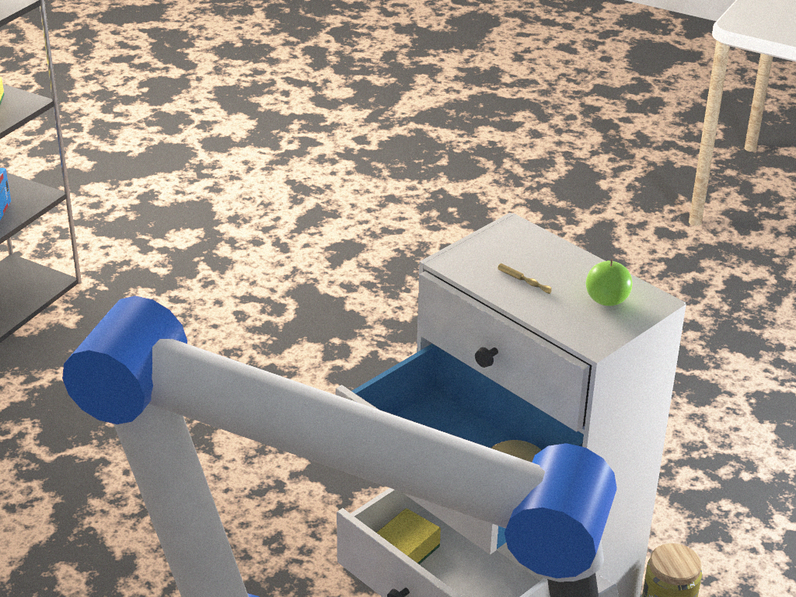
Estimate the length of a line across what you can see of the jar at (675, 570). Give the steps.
Real size ≈ 8.0 cm
Edges: (646, 570), (701, 570)
Apparent size = 701 - 646 = 55 px
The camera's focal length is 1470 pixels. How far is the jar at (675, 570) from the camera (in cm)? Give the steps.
Depth = focal length × real size / apparent size = 1470 × 8.0 / 55 = 213.8 cm
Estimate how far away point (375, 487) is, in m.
2.491
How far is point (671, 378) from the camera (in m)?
2.011
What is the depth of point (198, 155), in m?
3.406
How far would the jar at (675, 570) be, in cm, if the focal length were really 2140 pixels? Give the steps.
Depth = focal length × real size / apparent size = 2140 × 8.0 / 55 = 311.3 cm
